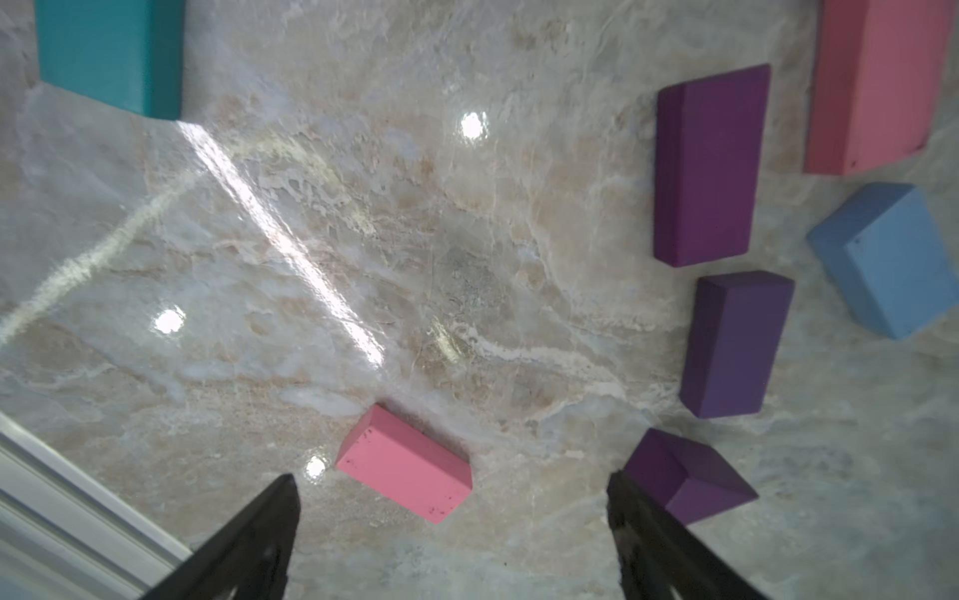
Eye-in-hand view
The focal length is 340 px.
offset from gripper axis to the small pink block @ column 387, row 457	left 1.3 inches, down 1.6 inches
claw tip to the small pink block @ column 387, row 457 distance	2.8 inches
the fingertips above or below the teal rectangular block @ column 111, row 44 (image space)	below
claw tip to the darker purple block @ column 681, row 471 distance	4.9 inches
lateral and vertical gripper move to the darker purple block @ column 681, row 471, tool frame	right 4.1 inches, down 1.9 inches
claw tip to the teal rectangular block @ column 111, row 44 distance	6.2 inches
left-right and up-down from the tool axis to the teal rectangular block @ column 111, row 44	left 4.0 inches, up 4.2 inches
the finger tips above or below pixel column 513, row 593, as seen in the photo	above
